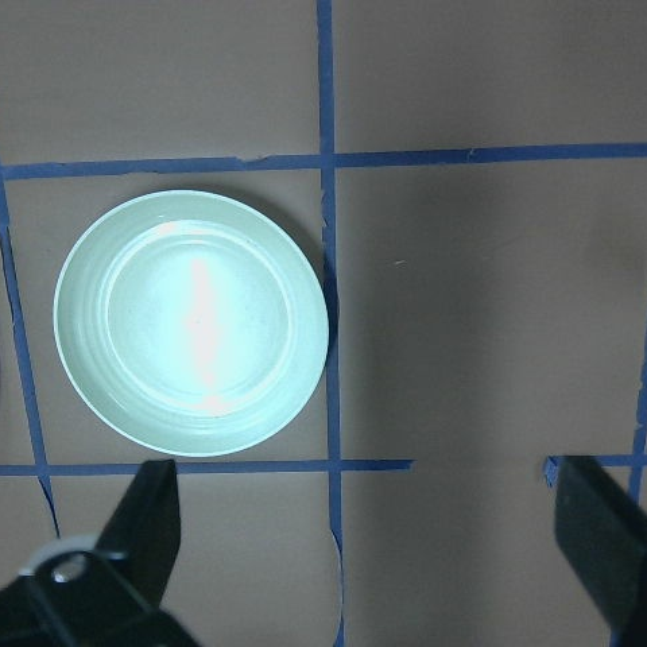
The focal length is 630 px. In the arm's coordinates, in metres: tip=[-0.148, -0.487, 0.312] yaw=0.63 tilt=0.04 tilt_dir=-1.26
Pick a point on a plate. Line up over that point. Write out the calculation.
Plate: at (192, 317)
Going straight down, the gripper lands at: (351, 271)
Gap right in the image ≈ -0.119 m
Gap up in the image ≈ -0.033 m
Image right, in the arm's axes = (cos(yaw), sin(yaw)) = (cos(0.63), sin(0.63)) = (0.808, 0.589)
Image up, in the arm's axes = (-sin(yaw), cos(yaw)) = (-0.589, 0.808)
Move = gap right · image right + gap up · image up = -0.119 · (0.808, 0.589) + (-0.033) · (-0.589, 0.808) = (-0.077, -0.097) m
Target = tip + move = (-0.148, -0.487) + (-0.077, -0.097) = (-0.225, -0.584) m
Distance to move = √((-0.077)² + (-0.097)²) = 0.124 m
Lined up to begin with (within 0.02 m)? 0.124 ≥ 0.02, so no
